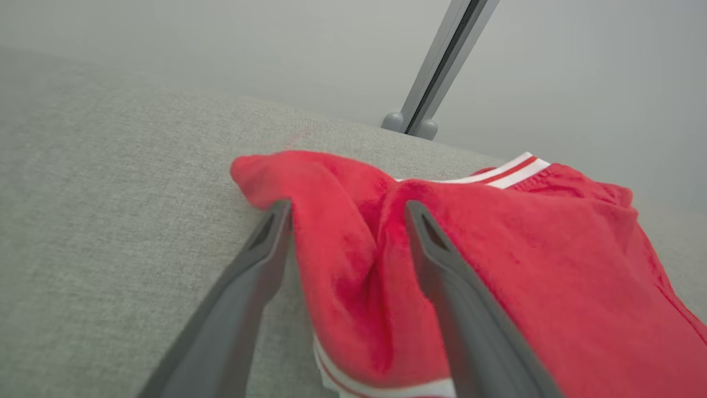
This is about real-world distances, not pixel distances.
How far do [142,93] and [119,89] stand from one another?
0.017 meters

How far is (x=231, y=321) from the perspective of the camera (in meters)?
0.065

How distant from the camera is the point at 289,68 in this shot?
0.504m

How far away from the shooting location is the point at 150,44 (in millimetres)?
469

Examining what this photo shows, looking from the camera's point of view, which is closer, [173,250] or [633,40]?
[173,250]

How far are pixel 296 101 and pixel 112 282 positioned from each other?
0.473 meters

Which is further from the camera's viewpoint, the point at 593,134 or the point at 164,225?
the point at 593,134

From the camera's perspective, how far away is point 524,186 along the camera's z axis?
18.6 centimetres

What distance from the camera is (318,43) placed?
476 millimetres

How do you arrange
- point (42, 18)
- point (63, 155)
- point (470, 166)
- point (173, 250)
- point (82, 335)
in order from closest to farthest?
point (82, 335) < point (173, 250) < point (63, 155) < point (470, 166) < point (42, 18)

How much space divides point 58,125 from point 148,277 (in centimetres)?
13.4

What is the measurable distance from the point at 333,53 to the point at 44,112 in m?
0.393

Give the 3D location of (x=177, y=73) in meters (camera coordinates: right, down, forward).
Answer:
(-0.304, -0.218, 0.505)

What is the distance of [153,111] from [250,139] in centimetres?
7.3

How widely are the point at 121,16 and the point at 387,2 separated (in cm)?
40.8

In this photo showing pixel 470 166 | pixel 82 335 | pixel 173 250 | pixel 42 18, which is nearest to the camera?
pixel 82 335

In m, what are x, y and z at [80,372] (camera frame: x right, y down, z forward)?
(-0.097, 0.062, 0.103)

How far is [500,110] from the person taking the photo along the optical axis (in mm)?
574

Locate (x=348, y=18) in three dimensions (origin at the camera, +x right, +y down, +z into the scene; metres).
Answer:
(-0.008, -0.279, 0.450)

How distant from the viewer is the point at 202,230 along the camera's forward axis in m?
0.154

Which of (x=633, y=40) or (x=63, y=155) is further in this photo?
(x=633, y=40)

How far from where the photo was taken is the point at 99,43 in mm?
464

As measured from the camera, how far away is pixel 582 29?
1.513 feet
